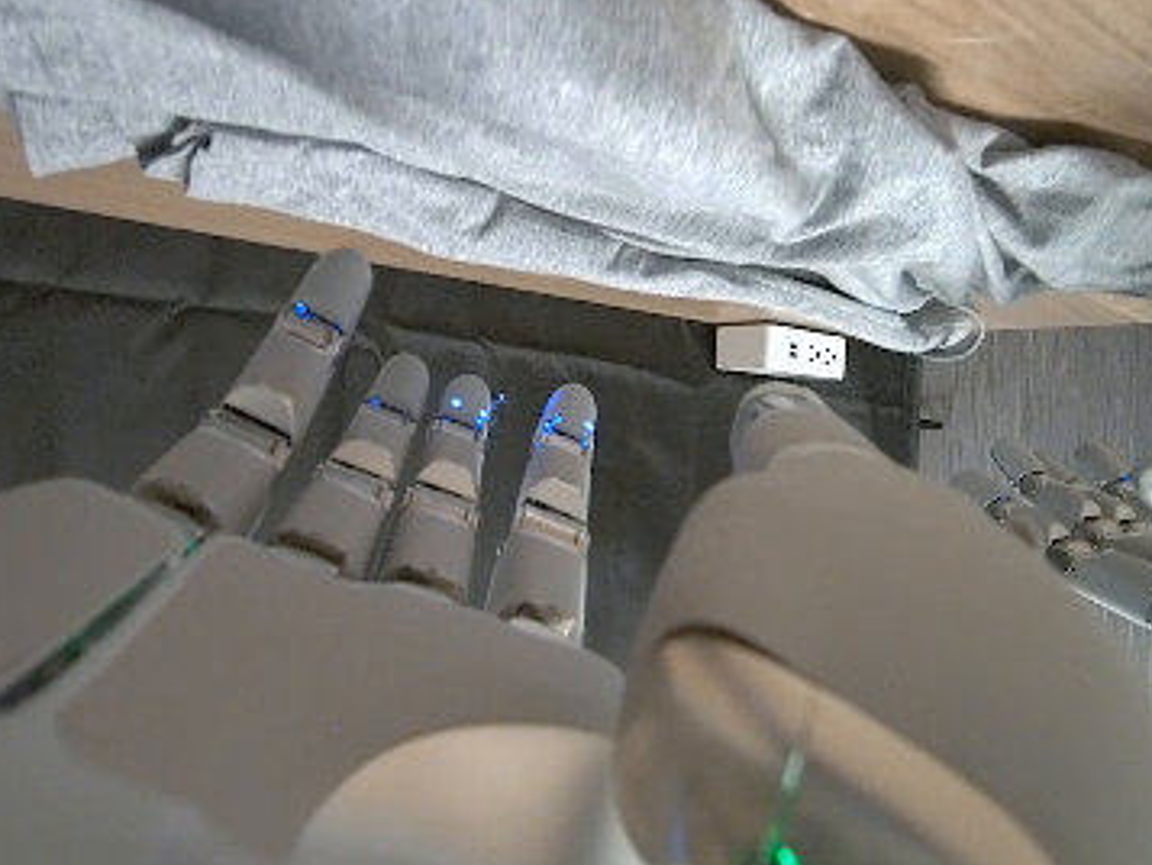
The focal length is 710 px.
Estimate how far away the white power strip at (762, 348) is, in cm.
81.5
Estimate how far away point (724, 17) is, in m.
0.171
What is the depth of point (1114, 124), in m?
0.233
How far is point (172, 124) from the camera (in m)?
0.274
